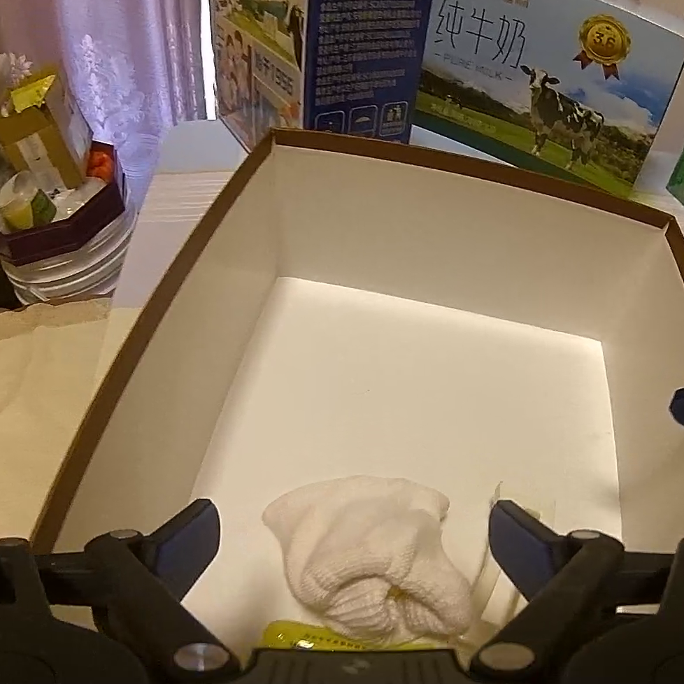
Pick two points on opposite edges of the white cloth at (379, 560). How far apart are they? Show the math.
Physical span: about 6.7 cm
Opposite edges: (288, 583), (441, 545)
Apparent span = sqrt((441 - 288)^2 + (583 - 545)^2) = 158 px
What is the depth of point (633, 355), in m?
0.30
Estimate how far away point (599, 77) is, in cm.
36.9
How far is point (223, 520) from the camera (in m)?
0.26
